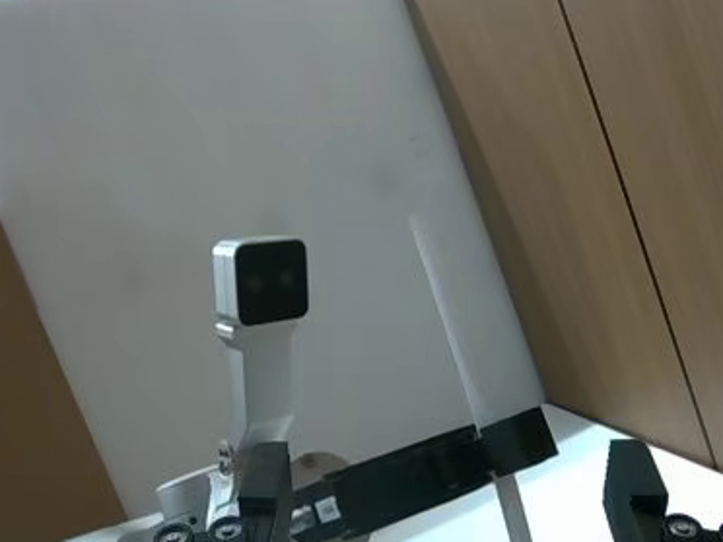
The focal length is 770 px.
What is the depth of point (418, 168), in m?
0.969
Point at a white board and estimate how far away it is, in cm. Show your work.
Pixel: (170, 100)
Opposite edges: (25, 277), (447, 129)
Apparent size = √((447 − 25)² + (277 − 129)²) = 447 px
True size ≈ 52.9 cm
Depth = focal length × true size / apparent size = 770 × 52.9 / 447 = 91.1 cm
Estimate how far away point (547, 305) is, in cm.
90.1
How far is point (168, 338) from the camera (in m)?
0.887
